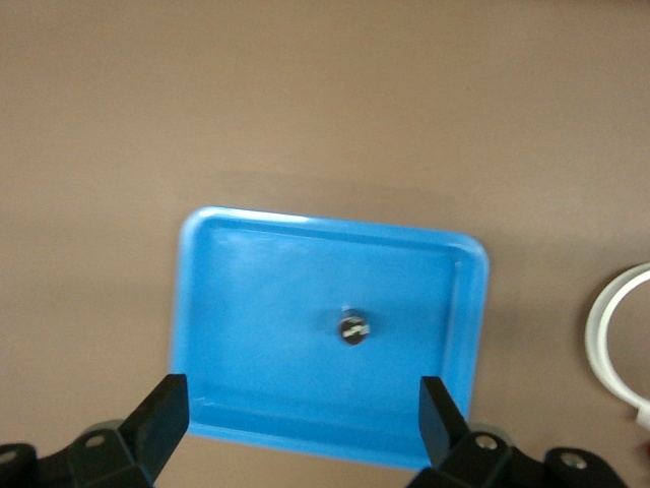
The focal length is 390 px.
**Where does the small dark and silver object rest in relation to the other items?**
The small object rests in the blue tray.

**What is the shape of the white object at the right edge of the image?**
The visible part of the white object is curved like a ring.

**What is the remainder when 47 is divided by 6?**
The remainder is 5.

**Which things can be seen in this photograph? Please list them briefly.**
Blue tray, small dark-and-silver object, partial white ring, black gripper fingers, brown surface

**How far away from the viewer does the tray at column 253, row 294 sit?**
About 18.2 inches

